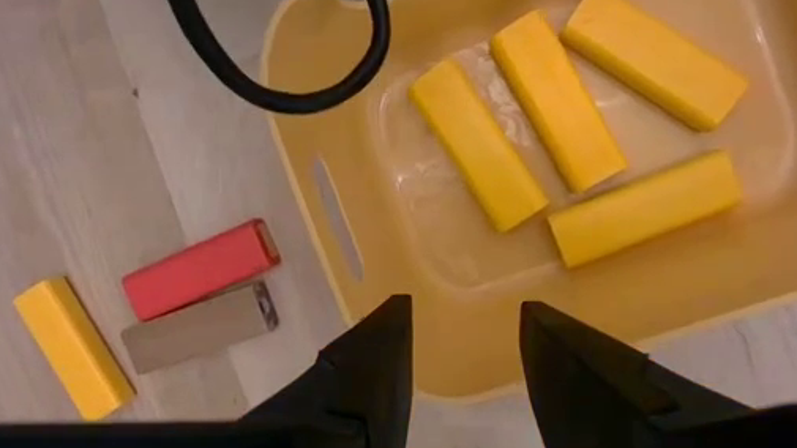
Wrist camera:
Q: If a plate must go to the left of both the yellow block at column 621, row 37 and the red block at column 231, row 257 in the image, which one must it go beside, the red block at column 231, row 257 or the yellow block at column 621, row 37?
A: the red block
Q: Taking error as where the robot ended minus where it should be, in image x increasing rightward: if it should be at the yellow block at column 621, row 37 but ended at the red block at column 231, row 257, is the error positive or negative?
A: negative
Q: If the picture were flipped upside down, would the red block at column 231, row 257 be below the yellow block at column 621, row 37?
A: no
